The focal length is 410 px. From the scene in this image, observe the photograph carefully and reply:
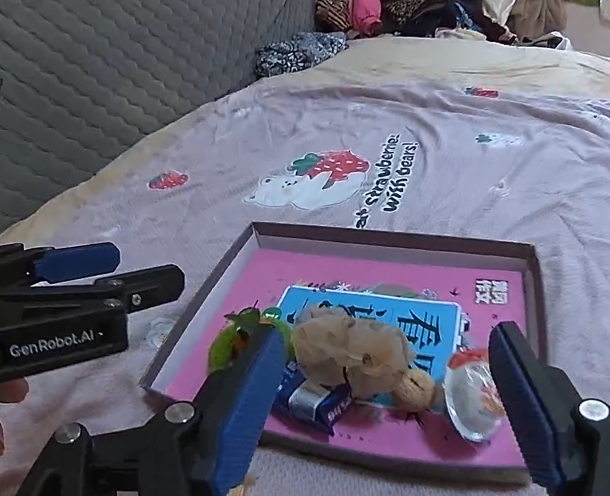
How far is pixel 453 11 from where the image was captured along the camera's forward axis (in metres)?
1.583

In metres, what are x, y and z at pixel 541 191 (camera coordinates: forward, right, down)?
(0.456, 0.298, -0.072)

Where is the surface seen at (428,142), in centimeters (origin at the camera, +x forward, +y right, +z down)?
(59.8, 18.8, -16.4)

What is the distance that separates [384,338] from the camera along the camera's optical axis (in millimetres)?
251

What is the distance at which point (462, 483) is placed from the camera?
224mm

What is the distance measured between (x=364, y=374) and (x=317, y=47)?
1.274m

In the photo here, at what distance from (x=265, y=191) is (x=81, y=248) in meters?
0.359

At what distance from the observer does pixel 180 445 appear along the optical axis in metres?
0.077

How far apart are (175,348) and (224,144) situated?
46.4cm

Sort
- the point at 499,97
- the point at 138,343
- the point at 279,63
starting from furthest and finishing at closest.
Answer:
the point at 279,63
the point at 499,97
the point at 138,343

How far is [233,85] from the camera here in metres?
1.190

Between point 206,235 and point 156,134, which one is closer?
point 206,235

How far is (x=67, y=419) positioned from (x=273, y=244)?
0.959ft

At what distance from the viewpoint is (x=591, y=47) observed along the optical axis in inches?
74.34

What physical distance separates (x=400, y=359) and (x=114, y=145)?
838 millimetres

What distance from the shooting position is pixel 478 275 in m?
0.369

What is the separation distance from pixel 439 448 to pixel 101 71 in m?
0.942

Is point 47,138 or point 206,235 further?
point 47,138

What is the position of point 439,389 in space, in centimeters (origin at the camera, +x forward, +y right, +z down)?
(26.8, 9.2, 10.2)

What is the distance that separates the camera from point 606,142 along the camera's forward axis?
1.690 feet

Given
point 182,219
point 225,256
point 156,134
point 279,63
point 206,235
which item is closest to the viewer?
point 225,256

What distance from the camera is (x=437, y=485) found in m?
0.227

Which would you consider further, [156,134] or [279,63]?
[279,63]
